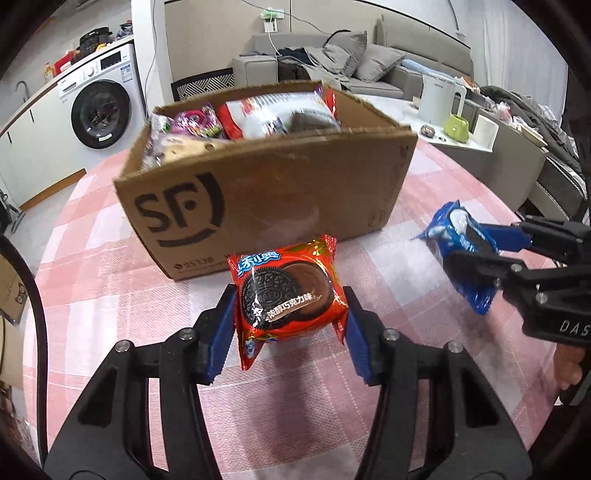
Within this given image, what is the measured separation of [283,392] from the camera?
0.434 ft

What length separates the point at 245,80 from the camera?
4.349ft

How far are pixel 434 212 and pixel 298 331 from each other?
10.28 inches

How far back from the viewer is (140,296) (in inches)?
7.19

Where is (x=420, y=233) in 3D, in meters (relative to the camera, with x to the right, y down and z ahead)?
(0.153, 0.001, 0.234)

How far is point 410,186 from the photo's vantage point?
29.9 cm

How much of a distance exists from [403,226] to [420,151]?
10.08 inches

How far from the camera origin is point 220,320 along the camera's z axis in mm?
85

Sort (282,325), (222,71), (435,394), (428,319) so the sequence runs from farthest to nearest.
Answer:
1. (222,71)
2. (428,319)
3. (282,325)
4. (435,394)

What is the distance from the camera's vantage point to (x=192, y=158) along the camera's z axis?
0.11m

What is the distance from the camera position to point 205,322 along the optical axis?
8.3cm

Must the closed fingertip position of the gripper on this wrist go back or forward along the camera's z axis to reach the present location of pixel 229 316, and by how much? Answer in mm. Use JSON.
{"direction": "back", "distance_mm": 37}

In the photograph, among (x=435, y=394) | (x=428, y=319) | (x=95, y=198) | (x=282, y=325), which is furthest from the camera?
(x=95, y=198)

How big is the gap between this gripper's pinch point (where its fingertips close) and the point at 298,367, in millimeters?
66

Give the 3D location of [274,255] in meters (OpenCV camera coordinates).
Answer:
(-0.007, 0.012, 0.118)

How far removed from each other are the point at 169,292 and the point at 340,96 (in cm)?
26.2

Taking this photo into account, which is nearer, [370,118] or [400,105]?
[370,118]

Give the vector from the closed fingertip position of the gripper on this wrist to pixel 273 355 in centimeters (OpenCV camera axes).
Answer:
(-1.1, 5.7, 2.2)

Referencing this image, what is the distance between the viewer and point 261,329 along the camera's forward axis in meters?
0.10

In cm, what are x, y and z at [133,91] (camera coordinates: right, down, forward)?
(-115.7, -105.2, 114.6)

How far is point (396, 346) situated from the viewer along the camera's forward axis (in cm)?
6.7

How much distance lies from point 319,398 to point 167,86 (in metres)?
2.21

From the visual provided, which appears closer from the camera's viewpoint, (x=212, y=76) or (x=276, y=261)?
(x=276, y=261)

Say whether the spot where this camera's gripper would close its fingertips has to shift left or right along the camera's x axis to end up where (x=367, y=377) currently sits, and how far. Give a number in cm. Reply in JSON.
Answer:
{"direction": "right", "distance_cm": 2.7}

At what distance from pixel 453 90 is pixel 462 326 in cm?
111.0

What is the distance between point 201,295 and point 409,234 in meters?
0.23

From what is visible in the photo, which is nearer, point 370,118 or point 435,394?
point 435,394
